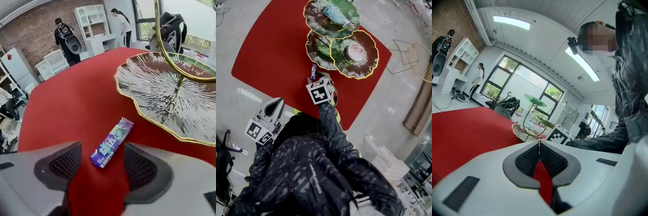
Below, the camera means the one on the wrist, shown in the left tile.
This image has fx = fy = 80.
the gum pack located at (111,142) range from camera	11 centimeters
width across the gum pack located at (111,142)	2 centimeters
